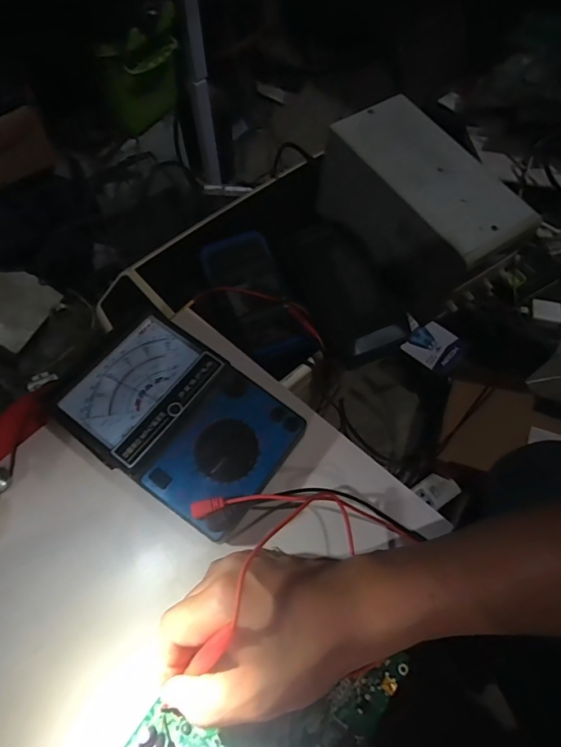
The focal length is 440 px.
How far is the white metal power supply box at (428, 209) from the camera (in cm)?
57.5
